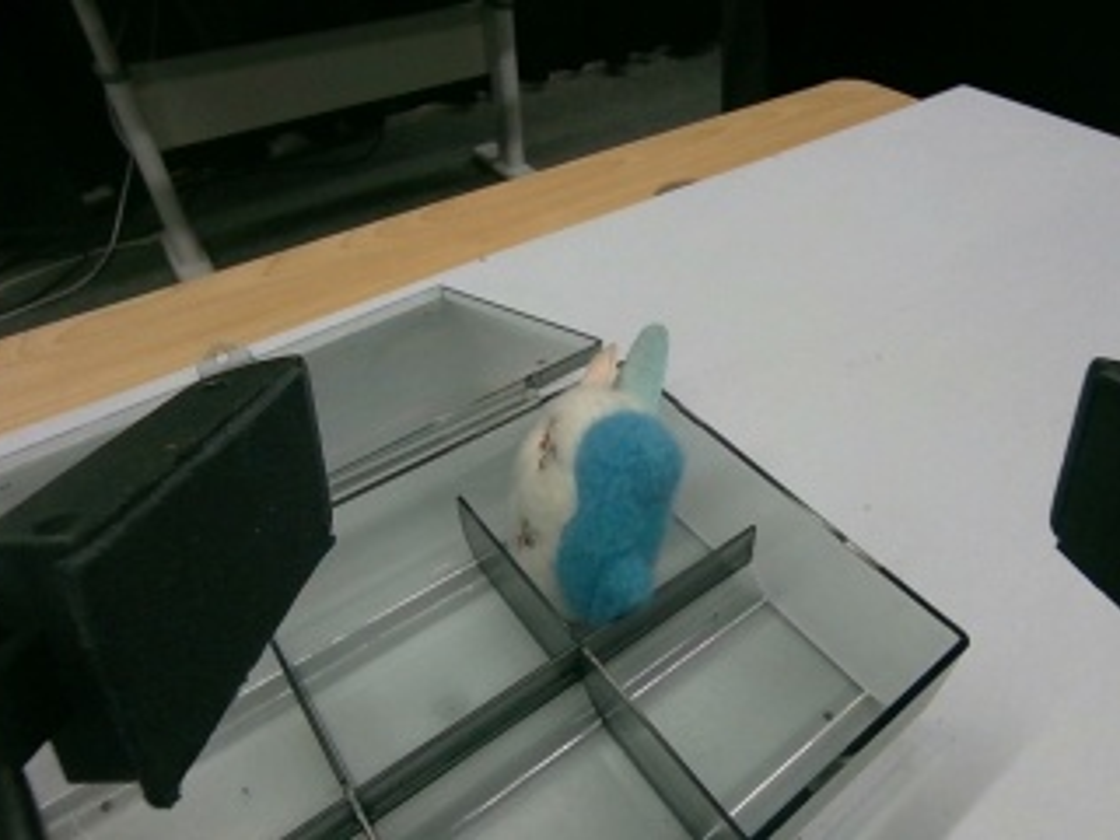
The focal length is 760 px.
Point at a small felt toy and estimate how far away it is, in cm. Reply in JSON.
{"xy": [600, 460], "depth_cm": 19.2}
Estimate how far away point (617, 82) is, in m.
2.39
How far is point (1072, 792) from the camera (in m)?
0.18
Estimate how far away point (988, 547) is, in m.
0.24
